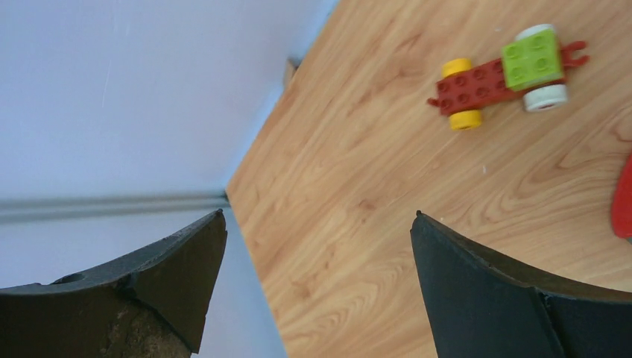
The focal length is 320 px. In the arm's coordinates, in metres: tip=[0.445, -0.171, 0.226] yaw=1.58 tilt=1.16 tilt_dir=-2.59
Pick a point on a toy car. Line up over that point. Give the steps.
Toy car: at (525, 74)
Where the gripper would land: (497, 206)
Gap right in the image ≈ 0.037 m
Gap up in the image ≈ 0.099 m
Image right, in the arm's axes = (cos(yaw), sin(yaw)) = (cos(1.58), sin(1.58)) = (-0.009, 1.000)
Image up, in the arm's axes = (-sin(yaw), cos(yaw)) = (-1.000, -0.009)
Move = gap right × image right + gap up × image up = 0.037 × (-0.009, 1.000) + 0.099 × (-1.000, -0.009) = (-0.099, 0.036) m
Target = tip + move = (0.445, -0.171) + (-0.099, 0.036) = (0.346, -0.135) m
Length of the move = √((-0.099)² + 0.036²) = 0.105 m
Lined up to begin with (within 0.02 m)? 0.105 ≥ 0.02, so no
